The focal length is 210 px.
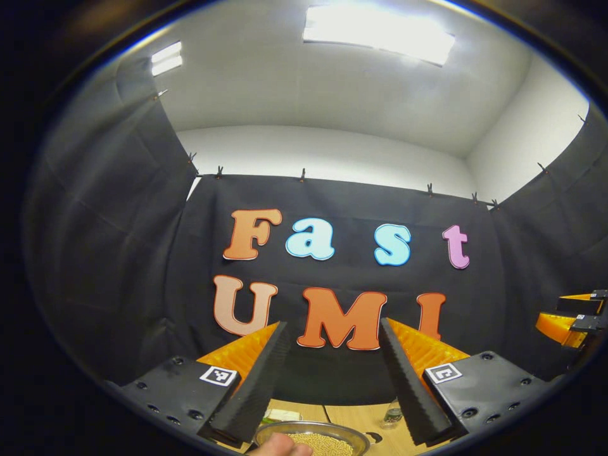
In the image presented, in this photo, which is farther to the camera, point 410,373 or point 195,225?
point 195,225

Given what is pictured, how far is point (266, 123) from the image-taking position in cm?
219.4

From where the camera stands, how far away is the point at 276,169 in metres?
1.89

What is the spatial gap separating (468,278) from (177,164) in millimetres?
1670

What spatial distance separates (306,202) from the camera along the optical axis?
1016 millimetres

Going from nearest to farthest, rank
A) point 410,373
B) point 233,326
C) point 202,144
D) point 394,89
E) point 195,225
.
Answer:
point 410,373 → point 233,326 → point 195,225 → point 394,89 → point 202,144

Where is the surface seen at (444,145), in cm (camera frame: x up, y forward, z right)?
(124.3, 197.2, 179.4)

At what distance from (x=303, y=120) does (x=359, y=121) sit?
2.179ft

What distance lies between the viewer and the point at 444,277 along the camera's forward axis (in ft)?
2.40

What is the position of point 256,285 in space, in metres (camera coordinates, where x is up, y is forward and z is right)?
(-0.280, 0.821, -0.210)

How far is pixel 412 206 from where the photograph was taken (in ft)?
3.07

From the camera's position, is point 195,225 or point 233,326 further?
point 195,225

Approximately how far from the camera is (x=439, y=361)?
0.217 feet

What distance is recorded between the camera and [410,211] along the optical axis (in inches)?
36.35

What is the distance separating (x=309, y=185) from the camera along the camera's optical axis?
1069 millimetres

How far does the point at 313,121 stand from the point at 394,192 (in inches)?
66.98

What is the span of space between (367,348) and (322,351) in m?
0.18

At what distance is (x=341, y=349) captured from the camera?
2.171ft

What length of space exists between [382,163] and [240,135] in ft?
5.46

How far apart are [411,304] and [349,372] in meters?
0.42

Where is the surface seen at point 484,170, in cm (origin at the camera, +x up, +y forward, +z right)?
(79.2, 158.5, 209.7)

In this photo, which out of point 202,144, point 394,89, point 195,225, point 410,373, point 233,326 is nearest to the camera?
point 410,373
